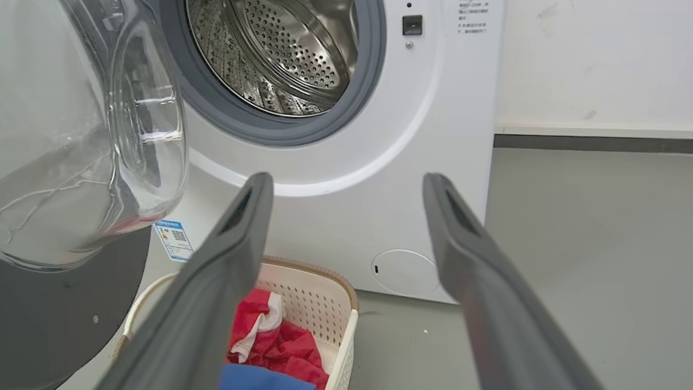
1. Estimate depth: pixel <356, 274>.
Roughly 67.5 cm
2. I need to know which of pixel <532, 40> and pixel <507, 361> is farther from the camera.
Pixel <532, 40>
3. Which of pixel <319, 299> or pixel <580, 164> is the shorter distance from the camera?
Pixel <319, 299>
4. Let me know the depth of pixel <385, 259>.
Roughly 63.5 cm
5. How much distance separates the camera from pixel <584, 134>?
Roughly 100.6 cm
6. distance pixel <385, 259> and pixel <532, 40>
Roughly 69.1 cm
